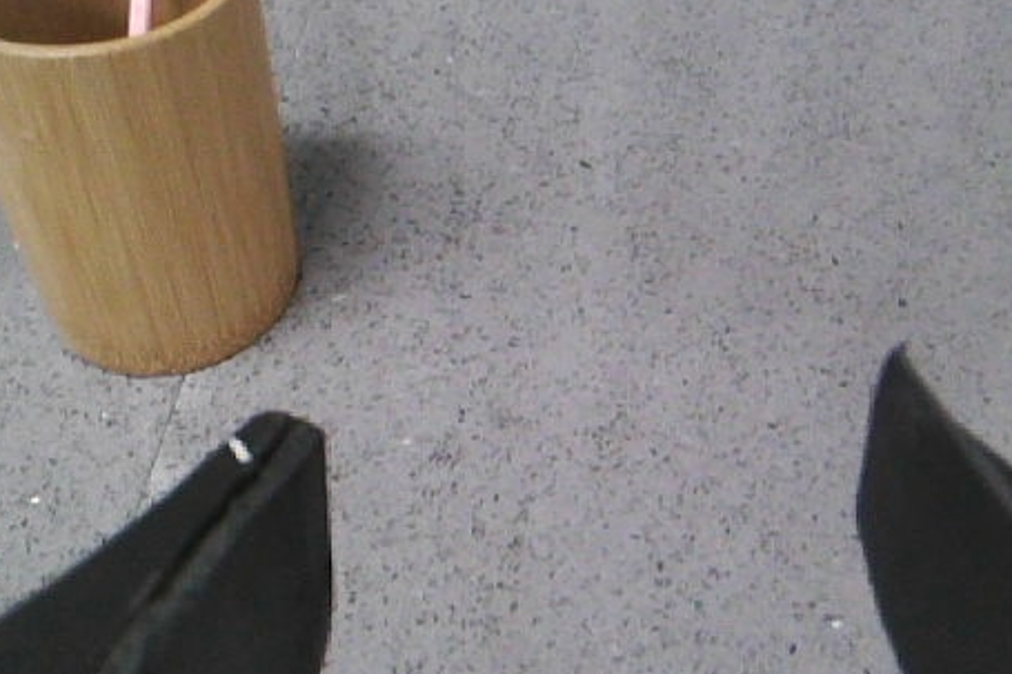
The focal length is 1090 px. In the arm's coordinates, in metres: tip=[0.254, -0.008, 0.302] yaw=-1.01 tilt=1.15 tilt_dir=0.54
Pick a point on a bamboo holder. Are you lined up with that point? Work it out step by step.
Bamboo holder: pixel (132, 152)
Where the gripper would land, going straight down: below the image
Gap right in the image: about -0.110 m
Gap up in the image: about 0.142 m
Image right, in the arm's axes = (cos(yaw), sin(yaw)) = (cos(-1.01), sin(-1.01)) = (0.532, -0.847)
Image up, in the arm's axes = (-sin(yaw), cos(yaw)) = (0.847, 0.532)
Move = gap right * image right + gap up * image up = -0.110 * (0.532, -0.847) + 0.142 * (0.847, 0.532) = (0.062, 0.169) m
Goal = tip + move = (0.254, -0.008) + (0.062, 0.169) = (0.316, 0.161) m
Distance to move = sqrt(0.062^2 + 0.169^2) = 0.180 m
Lined up (within 0.02 m)? 0.180 >= 0.02, so no
